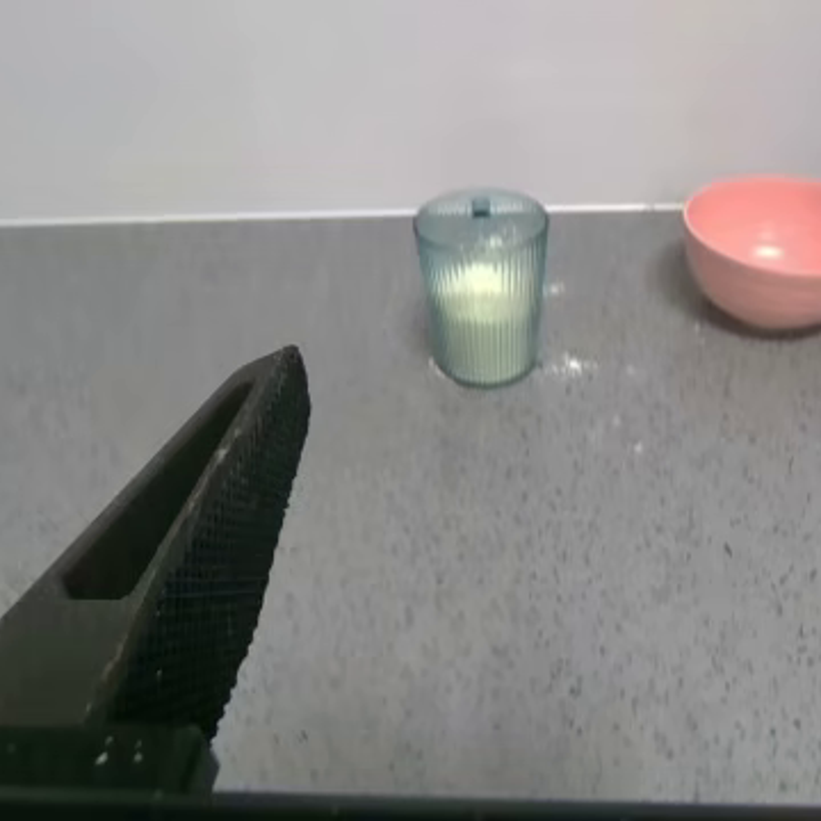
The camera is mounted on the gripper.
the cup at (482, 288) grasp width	2.9 in
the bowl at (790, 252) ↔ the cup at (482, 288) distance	10.6 in
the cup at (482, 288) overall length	5.2 in
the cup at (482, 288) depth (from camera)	17.7 in
